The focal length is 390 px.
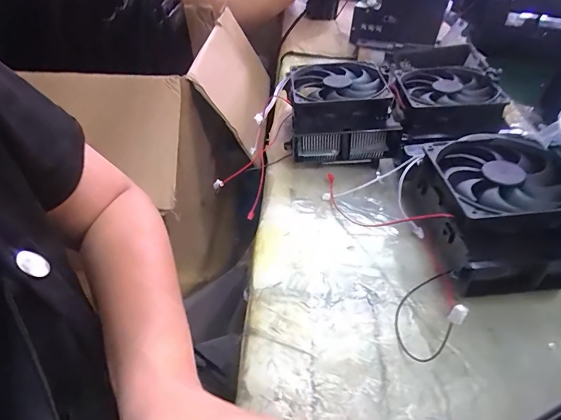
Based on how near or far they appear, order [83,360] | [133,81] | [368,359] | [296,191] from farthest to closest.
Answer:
[133,81], [296,191], [368,359], [83,360]

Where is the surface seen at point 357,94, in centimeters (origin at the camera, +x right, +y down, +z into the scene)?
(9.5, -14.4, 48.1)

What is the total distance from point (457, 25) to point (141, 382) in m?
0.786

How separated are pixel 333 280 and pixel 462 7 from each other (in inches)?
37.44

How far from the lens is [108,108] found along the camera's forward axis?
0.594 metres

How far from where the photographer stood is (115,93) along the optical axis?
1.916 feet

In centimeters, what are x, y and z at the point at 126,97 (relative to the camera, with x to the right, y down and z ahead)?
(-23.2, -16.9, 58.3)

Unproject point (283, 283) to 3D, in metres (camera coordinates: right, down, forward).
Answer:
(0.003, 0.070, 0.366)

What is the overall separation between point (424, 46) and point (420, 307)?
57.3 cm

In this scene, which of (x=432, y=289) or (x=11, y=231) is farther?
(x=432, y=289)

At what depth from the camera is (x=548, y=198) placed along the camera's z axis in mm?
336

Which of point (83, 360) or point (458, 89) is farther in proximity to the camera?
point (458, 89)

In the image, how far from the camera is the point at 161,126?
0.592m

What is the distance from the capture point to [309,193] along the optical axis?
0.469m

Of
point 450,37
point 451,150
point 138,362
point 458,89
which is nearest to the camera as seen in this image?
point 138,362

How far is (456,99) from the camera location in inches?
20.03

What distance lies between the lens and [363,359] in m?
0.313

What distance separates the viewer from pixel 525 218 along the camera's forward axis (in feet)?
1.069

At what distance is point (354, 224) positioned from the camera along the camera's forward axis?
16.91 inches

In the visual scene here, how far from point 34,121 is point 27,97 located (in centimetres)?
2.3

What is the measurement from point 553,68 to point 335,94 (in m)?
0.728

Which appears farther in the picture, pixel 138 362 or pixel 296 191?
pixel 296 191

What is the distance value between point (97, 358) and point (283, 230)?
229mm
